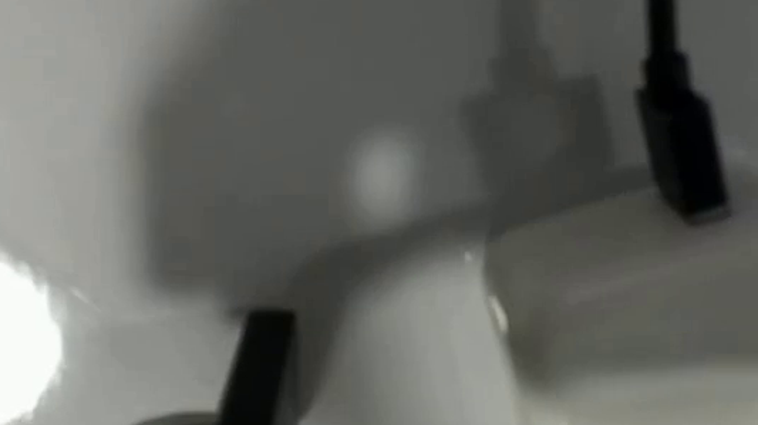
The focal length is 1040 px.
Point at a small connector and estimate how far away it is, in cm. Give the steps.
Position in the image: (671, 110)
Edge pixels: (661, 55), (699, 218)
Apparent span = sqrt((699 - 661)^2 + (218 - 55)^2) = 167 px
True span: about 2.2 cm
Distance = focal length * true span / apparent span = 1040 * 2.2 / 167 = 13.7 cm
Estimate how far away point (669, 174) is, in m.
0.14
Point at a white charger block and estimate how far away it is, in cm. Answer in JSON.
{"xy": [677, 326], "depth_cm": 13.4}
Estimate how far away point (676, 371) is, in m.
0.14
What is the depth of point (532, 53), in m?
0.15
